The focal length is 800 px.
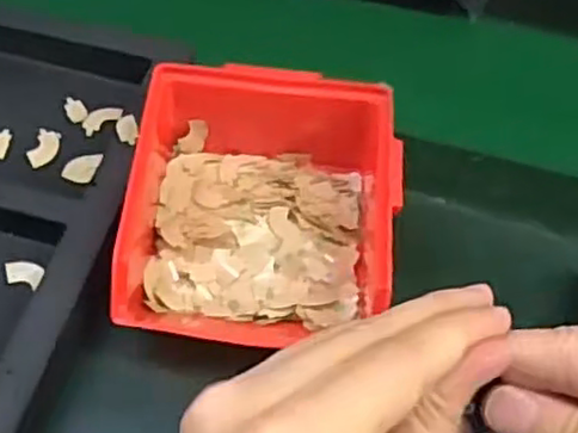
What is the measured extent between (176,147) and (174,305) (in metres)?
0.09

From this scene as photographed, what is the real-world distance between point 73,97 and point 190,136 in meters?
0.07

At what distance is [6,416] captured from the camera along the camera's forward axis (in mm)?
322

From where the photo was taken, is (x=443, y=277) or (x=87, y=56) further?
(x=87, y=56)

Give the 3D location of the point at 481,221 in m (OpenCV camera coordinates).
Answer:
(0.103, 0.002, 0.435)

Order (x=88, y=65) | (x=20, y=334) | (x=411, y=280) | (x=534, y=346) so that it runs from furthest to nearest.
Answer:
(x=88, y=65) → (x=411, y=280) → (x=20, y=334) → (x=534, y=346)

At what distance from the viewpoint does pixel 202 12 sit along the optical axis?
0.62m

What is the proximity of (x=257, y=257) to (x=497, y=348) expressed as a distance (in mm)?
183

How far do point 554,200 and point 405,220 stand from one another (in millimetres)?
86

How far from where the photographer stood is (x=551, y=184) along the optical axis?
0.46m

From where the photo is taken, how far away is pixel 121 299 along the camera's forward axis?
0.34 metres

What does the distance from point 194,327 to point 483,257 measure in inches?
6.38

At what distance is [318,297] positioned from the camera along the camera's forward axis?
1.295 feet

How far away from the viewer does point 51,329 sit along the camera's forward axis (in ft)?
1.13

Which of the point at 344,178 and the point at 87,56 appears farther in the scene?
the point at 87,56

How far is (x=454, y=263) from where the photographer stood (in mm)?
441

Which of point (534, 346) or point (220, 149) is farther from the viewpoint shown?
point (220, 149)

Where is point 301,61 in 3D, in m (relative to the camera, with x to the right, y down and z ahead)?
(0.010, -0.126, 0.648)

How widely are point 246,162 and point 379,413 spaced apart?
9.92 inches

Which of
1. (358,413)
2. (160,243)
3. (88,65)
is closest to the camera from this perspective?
(358,413)

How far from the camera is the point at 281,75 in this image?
403 mm

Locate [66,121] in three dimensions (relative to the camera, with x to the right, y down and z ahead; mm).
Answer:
(-123, -53, 437)

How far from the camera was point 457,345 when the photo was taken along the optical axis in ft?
0.73
